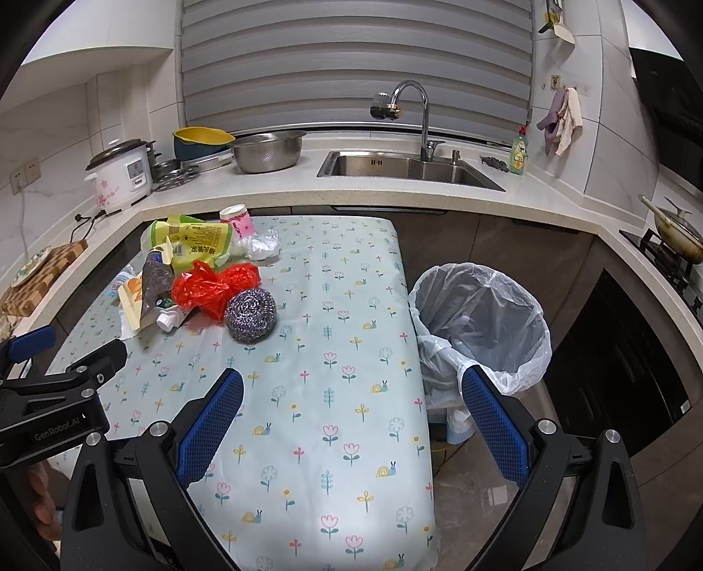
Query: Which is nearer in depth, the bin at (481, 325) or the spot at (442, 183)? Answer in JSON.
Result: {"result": "bin at (481, 325)"}
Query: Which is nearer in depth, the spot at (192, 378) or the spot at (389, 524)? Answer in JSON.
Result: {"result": "spot at (389, 524)"}
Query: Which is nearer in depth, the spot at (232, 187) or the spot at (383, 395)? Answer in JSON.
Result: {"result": "spot at (383, 395)"}
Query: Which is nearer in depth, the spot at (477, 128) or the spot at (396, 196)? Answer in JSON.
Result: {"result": "spot at (396, 196)"}
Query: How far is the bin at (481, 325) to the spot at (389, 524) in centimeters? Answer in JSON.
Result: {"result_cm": 44.1}
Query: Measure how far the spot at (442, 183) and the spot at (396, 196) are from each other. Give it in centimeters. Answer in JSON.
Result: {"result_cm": 17.5}
